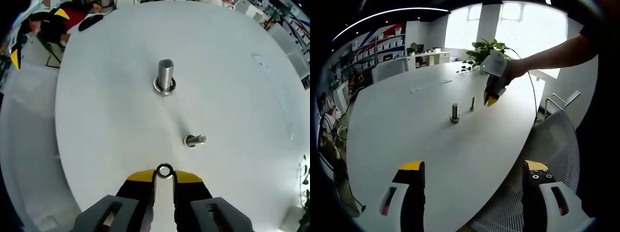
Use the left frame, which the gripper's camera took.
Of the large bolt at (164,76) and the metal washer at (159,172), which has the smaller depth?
the metal washer

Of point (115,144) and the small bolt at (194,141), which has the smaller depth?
the small bolt at (194,141)

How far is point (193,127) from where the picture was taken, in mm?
174mm

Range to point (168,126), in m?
0.176m

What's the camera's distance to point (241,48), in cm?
23.1cm

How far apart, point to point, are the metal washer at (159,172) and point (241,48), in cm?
39.2cm

